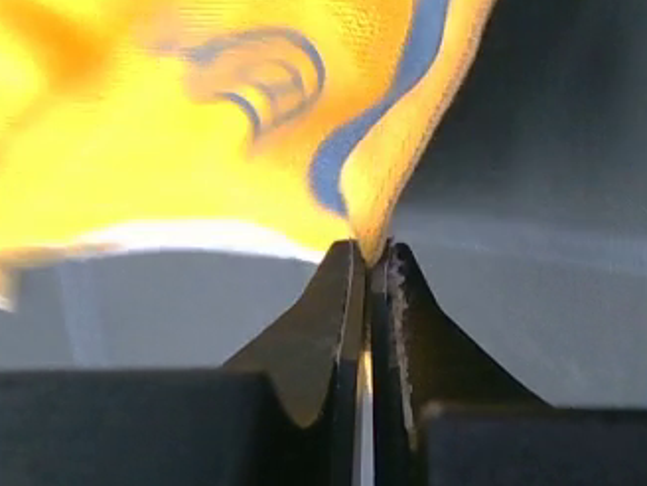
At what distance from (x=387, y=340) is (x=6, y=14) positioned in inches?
8.19

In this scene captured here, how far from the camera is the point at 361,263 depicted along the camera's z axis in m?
0.13

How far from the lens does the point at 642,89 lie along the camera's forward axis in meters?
0.19

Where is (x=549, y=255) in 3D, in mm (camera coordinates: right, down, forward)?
(65, 4, 220)

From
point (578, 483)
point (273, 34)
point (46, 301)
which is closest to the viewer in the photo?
point (578, 483)

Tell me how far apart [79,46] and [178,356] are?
12.3 cm

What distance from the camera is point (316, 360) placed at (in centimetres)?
8.9

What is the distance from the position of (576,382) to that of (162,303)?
0.15 metres

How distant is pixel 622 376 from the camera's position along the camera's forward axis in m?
0.22

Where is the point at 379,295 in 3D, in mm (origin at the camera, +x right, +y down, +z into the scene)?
(8, 7, 114)

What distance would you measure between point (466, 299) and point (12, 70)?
0.534 ft

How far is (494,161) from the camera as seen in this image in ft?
0.72

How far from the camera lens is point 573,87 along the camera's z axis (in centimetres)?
20.1

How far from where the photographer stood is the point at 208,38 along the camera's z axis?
0.721ft

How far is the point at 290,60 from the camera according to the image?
20.5 cm

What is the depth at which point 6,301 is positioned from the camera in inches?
13.42

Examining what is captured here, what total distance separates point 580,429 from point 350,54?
6.76 inches

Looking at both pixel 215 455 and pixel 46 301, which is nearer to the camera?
pixel 215 455

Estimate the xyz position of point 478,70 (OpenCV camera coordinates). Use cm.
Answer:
(4.4, -4.8, 21.1)

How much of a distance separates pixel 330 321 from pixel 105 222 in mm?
151

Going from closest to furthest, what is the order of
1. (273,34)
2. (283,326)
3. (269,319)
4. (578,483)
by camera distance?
1. (578,483)
2. (283,326)
3. (273,34)
4. (269,319)

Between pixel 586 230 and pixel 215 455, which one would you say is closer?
pixel 215 455

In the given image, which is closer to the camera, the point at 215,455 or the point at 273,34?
the point at 215,455
